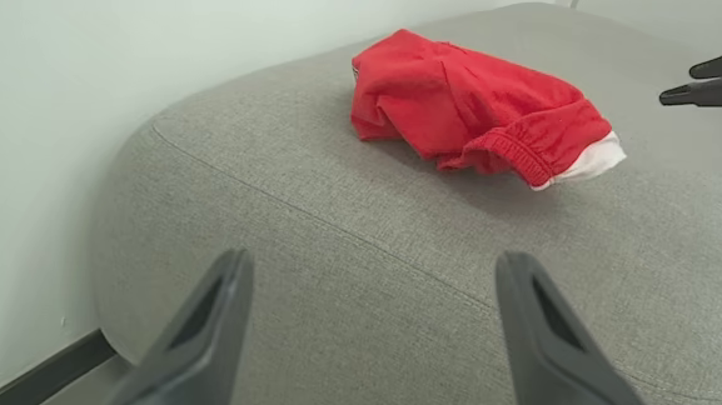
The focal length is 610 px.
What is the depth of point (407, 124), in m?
0.458
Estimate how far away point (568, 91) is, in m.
0.442
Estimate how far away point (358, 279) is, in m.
0.427
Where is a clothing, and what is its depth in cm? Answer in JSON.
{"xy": [491, 116], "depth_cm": 42.7}
